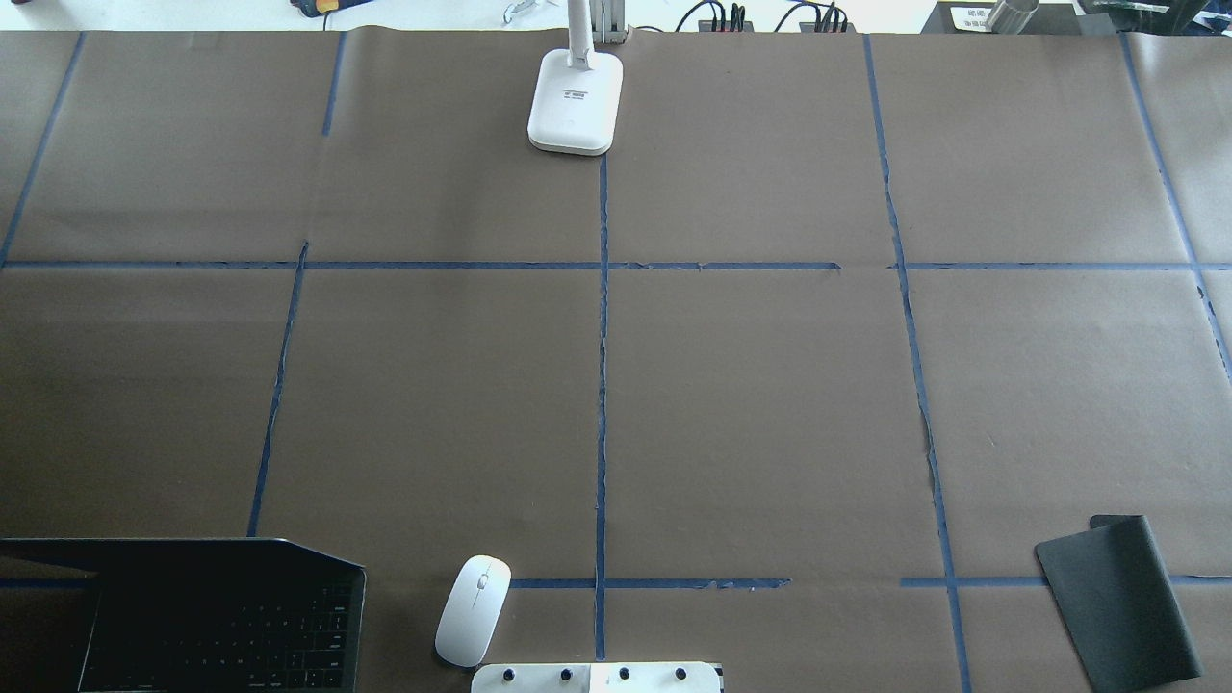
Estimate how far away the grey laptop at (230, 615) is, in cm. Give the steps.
Endpoints: (94, 615), (365, 615)
Real size ≈ 29.4 cm
Size in the image = 365 - 94 = 271 px
Focal length ≈ 670 px
Distance = focal length · real size / size in the image = 670 · 29.4 / 271 = 72.7 cm
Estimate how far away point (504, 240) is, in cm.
90.9
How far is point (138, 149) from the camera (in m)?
0.951
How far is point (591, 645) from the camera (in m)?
0.734
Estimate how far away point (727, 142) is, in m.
0.971
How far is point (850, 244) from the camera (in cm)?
91.0
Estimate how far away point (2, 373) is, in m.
0.829
